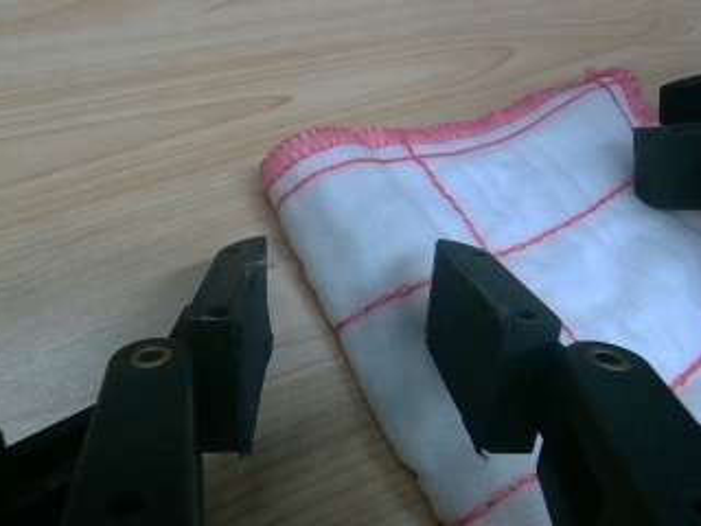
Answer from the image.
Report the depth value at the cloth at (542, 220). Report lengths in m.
Roughly 0.128 metres.
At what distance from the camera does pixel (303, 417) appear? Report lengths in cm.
I'd say 10.1 centimetres.
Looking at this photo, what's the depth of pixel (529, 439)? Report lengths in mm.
75 millimetres, roughly.
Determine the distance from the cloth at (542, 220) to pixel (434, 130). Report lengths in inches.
Around 1.7 inches, point to point.
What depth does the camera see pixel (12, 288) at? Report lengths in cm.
Approximately 9.8 centimetres.
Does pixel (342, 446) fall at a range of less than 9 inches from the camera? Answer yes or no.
yes
